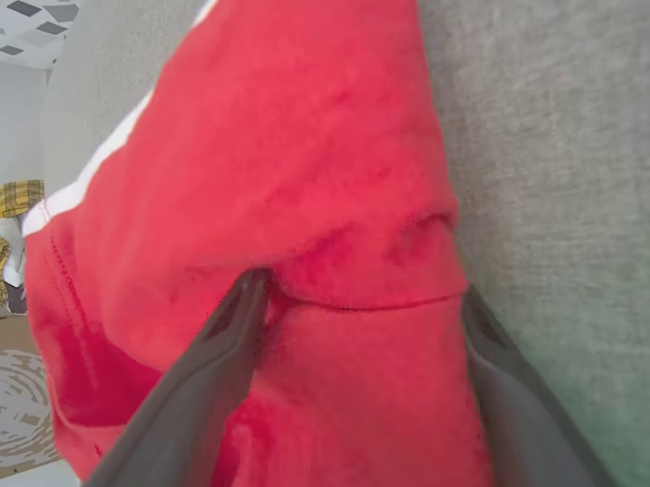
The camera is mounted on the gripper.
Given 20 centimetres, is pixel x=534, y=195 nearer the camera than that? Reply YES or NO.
YES
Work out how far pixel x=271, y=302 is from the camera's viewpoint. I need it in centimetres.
Seen from the camera, pixel x=271, y=302 lies at a depth of 10.8 centimetres.
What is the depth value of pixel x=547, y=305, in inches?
The range from the camera to pixel x=547, y=305 is 3.7 inches.
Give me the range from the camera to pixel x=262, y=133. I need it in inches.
Measured from the camera, pixel x=262, y=133 is 4.0 inches away.
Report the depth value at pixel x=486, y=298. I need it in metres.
From where the picture was taken, pixel x=486, y=298 is about 0.106 metres away.
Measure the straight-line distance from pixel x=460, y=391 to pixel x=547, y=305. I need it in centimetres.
As the crow flies, pixel x=460, y=391 to pixel x=547, y=305 is 2.8 centimetres.
